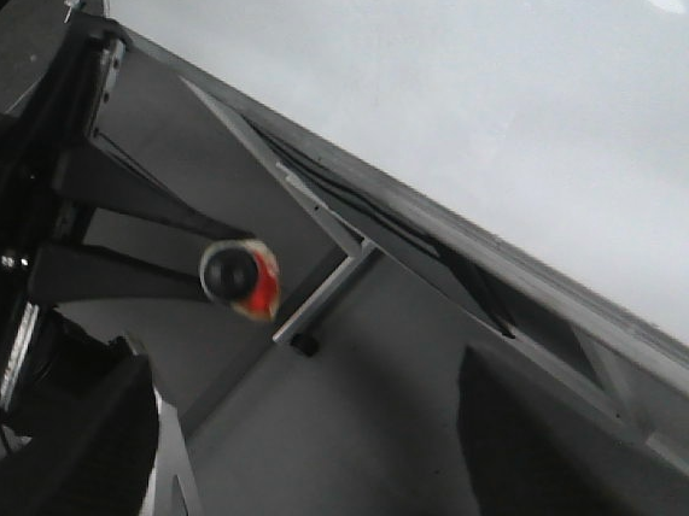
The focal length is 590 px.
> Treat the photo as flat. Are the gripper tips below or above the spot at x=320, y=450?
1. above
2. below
1
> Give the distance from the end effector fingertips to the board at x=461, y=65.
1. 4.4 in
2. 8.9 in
2
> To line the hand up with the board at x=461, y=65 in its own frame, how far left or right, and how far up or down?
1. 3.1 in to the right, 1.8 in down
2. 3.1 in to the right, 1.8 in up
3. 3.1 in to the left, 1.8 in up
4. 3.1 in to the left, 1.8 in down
2
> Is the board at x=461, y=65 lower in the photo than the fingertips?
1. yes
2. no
2
